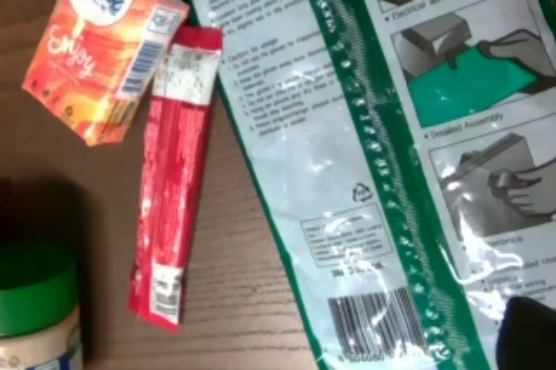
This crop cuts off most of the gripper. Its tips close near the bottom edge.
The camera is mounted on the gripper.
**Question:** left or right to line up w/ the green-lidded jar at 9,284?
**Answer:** left

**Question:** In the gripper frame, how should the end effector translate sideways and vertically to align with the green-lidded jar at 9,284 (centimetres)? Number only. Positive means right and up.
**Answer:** -9.1, -9.7

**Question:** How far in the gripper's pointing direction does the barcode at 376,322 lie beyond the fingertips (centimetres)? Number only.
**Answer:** 12.0

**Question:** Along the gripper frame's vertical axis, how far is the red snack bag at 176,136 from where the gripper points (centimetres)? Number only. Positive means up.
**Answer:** -3.1

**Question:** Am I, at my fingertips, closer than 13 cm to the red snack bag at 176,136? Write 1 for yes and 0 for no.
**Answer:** 0

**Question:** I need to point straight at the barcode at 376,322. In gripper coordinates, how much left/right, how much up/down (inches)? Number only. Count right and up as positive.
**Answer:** 3.0, -3.8

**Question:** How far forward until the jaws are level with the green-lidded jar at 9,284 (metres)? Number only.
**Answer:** 0.144

